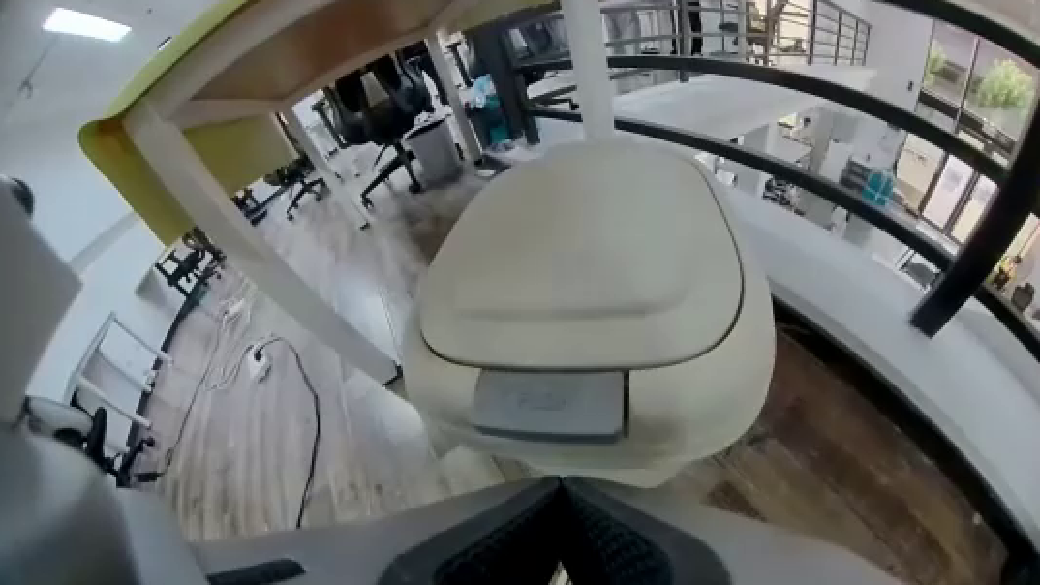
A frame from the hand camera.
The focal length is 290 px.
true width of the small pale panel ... 1 inch
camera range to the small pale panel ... 5 inches
